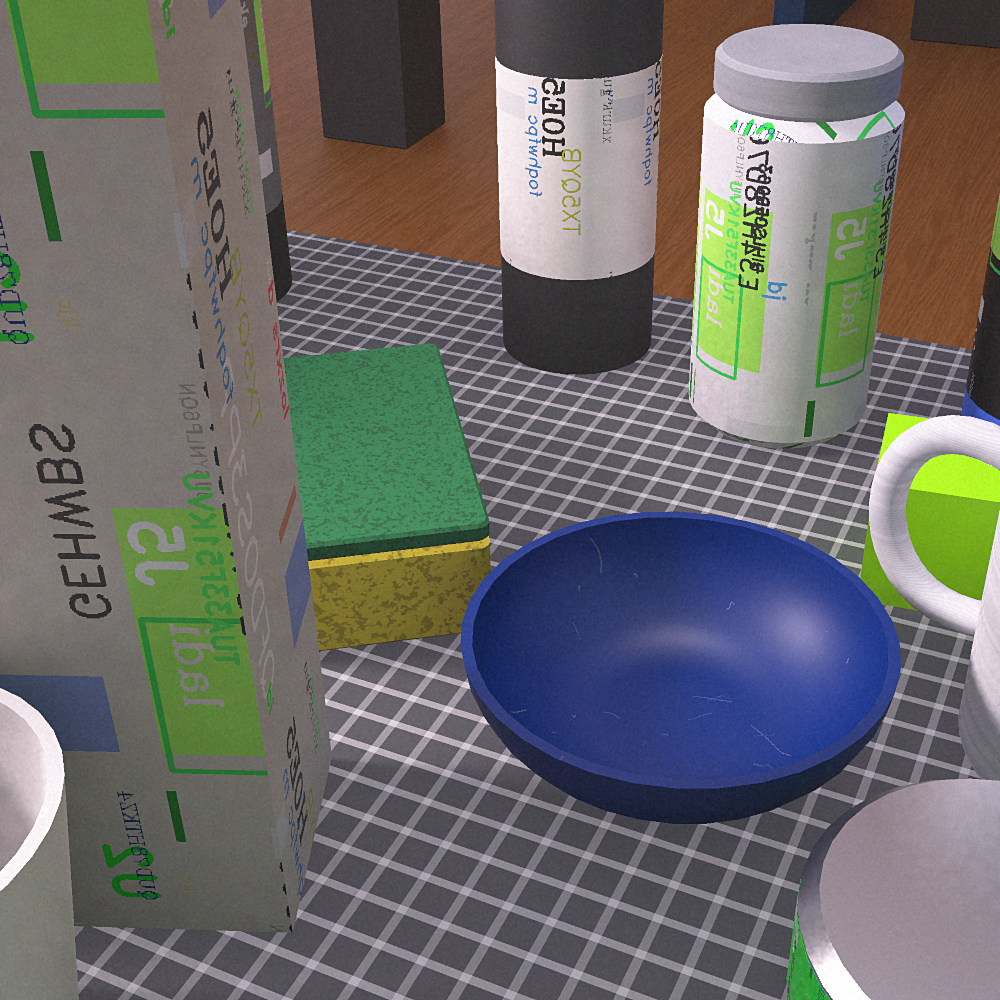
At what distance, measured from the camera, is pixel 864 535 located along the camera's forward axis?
0.459 metres

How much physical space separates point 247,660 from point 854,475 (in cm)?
26.9

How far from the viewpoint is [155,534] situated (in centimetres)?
27.0

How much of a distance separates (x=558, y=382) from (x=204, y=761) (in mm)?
280

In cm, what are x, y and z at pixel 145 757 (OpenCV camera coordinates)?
(-7.5, 5.5, 30.2)

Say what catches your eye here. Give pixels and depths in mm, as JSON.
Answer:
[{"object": "jar", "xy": [793, 230], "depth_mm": 454}]

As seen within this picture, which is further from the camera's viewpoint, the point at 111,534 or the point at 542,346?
the point at 542,346

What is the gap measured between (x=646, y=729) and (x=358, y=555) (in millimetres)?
93

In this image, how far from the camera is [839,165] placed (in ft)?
1.450

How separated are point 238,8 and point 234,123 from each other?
0.88 inches

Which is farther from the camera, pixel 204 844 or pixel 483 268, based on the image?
pixel 483 268

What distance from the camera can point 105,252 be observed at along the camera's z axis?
23.8cm

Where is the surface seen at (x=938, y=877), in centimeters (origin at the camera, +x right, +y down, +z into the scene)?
(9.1, 7.8, 29.6)

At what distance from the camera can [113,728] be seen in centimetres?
29.8

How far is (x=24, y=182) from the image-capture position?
23.2 cm

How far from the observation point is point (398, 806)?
0.365 m

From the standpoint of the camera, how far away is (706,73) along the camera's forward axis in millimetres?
3144

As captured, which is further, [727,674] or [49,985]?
[727,674]
